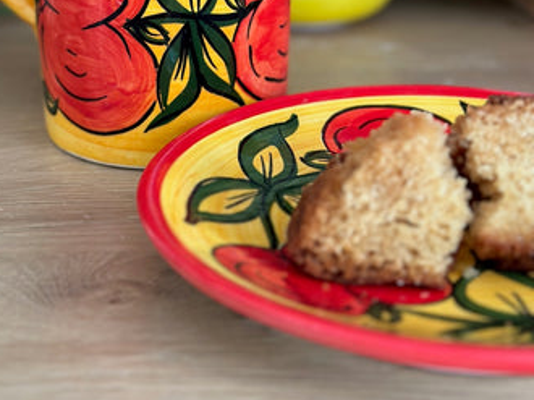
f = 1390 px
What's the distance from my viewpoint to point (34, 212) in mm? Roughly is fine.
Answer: approximately 416 mm
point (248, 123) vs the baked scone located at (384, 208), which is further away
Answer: point (248, 123)
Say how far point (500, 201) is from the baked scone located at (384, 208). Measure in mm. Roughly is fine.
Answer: approximately 33 mm
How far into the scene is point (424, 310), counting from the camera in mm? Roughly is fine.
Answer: approximately 346 mm
